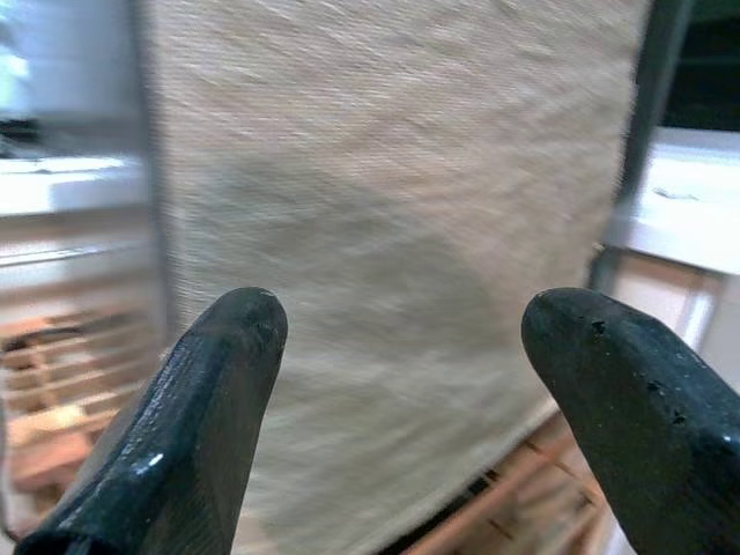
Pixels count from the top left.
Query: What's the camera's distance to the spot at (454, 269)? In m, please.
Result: 0.27 m, roughly.
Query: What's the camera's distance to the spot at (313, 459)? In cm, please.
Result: Depth: 24 cm.
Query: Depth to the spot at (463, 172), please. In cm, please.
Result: It's 25 cm away.
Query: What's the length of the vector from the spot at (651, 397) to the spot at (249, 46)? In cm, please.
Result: About 16 cm, straight-line.
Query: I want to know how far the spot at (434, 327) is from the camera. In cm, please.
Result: Roughly 28 cm.
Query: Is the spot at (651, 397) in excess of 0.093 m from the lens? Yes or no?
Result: no
